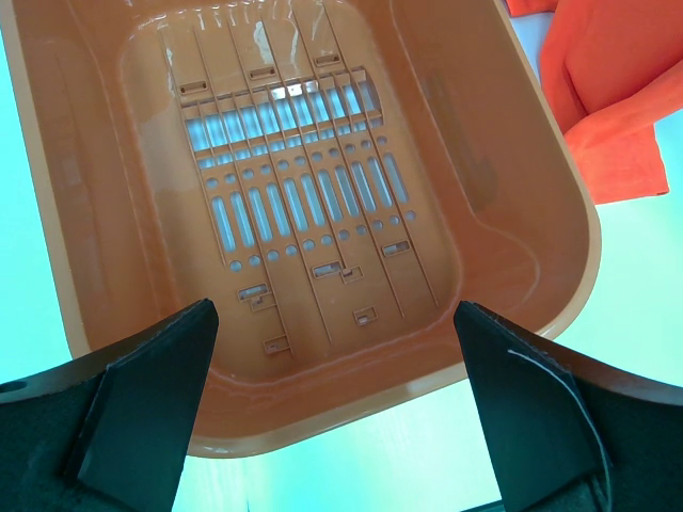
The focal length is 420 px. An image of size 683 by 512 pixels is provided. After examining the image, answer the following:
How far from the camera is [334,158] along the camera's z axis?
379 mm

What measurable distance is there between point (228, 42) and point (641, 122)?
1.245 feet

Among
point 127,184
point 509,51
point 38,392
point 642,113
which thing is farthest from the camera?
point 642,113

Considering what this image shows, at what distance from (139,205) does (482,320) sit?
28.1 cm

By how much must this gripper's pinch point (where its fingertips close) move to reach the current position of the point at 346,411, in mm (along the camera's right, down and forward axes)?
(3, 49, 39)

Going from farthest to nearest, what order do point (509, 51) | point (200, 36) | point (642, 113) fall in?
point (200, 36) → point (642, 113) → point (509, 51)

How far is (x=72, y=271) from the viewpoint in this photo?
18.6 centimetres

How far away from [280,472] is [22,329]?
0.767ft

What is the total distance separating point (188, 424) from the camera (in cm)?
12.4

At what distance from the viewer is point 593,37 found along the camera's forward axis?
39.2cm

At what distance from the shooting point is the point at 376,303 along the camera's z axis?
0.35m

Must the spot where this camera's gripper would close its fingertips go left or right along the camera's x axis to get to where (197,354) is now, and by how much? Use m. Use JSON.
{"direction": "left", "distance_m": 0.044}

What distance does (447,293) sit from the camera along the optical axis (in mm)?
363

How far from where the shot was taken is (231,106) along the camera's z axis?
1.230 feet

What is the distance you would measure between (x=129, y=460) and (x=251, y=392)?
23.1 centimetres

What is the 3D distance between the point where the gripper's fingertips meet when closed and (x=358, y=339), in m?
0.20

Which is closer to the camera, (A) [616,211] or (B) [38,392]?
(B) [38,392]

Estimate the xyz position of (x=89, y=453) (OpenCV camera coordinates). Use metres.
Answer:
(-0.047, 0.036, 0.075)

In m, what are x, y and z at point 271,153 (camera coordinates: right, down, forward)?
(-0.064, -0.096, 0.372)

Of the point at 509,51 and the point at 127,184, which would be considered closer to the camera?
the point at 509,51

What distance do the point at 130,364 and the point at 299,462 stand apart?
28.0cm

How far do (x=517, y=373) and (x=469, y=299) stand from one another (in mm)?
254

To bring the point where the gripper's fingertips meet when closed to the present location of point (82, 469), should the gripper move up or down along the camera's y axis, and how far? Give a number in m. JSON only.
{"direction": "down", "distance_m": 0.018}

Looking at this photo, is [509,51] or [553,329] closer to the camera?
[553,329]

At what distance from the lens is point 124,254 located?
0.857 feet

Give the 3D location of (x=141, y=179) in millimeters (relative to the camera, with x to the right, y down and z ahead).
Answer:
(-165, -66, 338)

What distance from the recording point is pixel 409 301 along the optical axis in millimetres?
356
